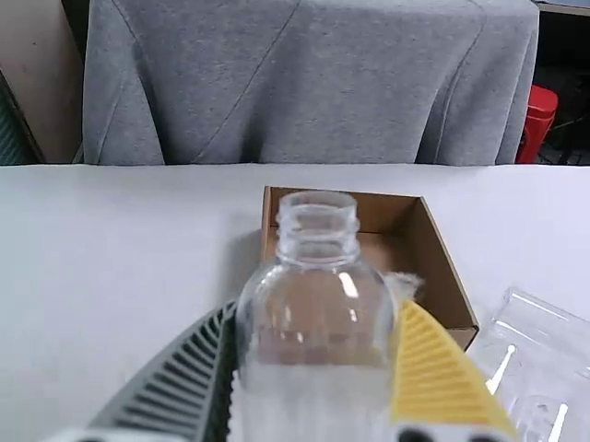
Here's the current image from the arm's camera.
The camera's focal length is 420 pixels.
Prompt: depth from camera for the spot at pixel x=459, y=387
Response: ~8.5 centimetres

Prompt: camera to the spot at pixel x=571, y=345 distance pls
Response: ~32.6 centimetres

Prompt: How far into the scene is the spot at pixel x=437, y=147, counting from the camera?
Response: ~51.1 centimetres

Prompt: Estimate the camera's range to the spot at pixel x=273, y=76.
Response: ~44.1 centimetres

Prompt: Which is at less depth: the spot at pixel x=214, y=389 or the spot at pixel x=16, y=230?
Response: the spot at pixel x=214, y=389

